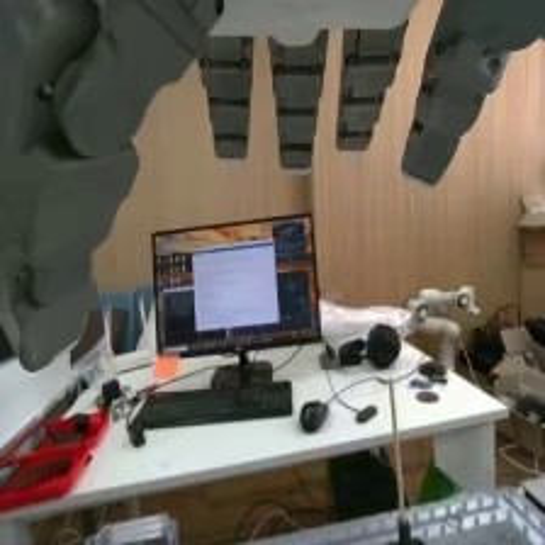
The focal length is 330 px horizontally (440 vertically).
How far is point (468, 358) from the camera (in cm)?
282.6
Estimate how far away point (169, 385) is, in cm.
109.8
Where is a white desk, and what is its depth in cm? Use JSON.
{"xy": [261, 453], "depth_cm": 73.7}
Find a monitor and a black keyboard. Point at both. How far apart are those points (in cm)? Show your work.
Monitor: pixel (239, 285), depth ≈ 107.8 cm
Black keyboard: pixel (212, 407), depth ≈ 92.1 cm
Gap in the image plane ≈ 25.5 cm
Depth gap = 107.8 − 92.1 = 15.7 cm
Distance = √(gap in the image plane² + depth gap²) = √(25.5² + 15.7²) = 29.9 cm
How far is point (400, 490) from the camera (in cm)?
39.2
